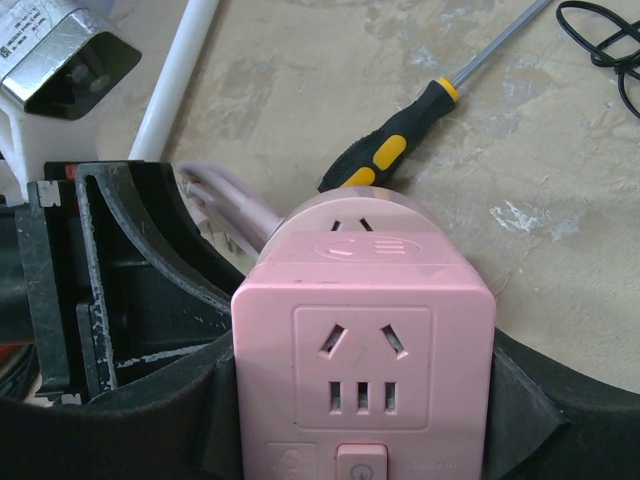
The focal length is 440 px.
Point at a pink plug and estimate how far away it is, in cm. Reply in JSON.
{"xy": [364, 302], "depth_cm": 9.3}
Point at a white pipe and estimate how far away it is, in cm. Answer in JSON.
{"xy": [164, 104], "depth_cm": 40.5}
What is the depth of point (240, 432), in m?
0.11
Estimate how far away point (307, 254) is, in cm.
11.2
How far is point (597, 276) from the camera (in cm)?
19.8
